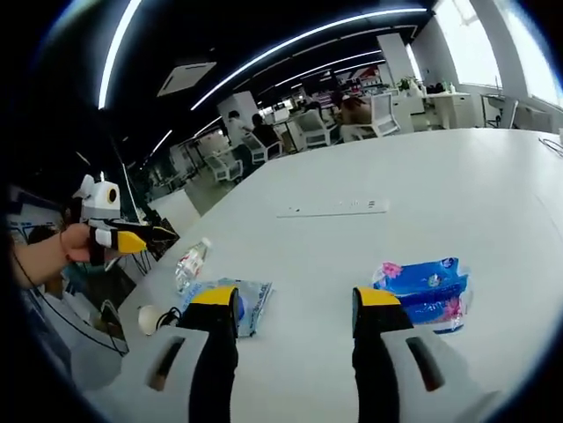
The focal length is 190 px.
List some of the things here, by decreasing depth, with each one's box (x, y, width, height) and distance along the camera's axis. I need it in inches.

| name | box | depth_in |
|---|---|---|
| white desk | [392, 93, 33, 22] | 146.2 |
| white desk | [273, 115, 33, 37] | 144.8 |
| white office chair | [205, 156, 38, 26] | 125.6 |
| white office chair | [242, 133, 40, 31] | 118.1 |
| white office chair | [295, 110, 46, 37] | 99.5 |
| green potted plant | [396, 78, 14, 14] | 90.1 |
| white office chair | [343, 93, 57, 46] | 76.6 |
| white desk | [148, 189, 52, 46] | 73.0 |
| clear plastic bottle | [175, 238, 36, 56] | 15.6 |
| blue plastic package | [179, 278, 93, 60] | 11.4 |

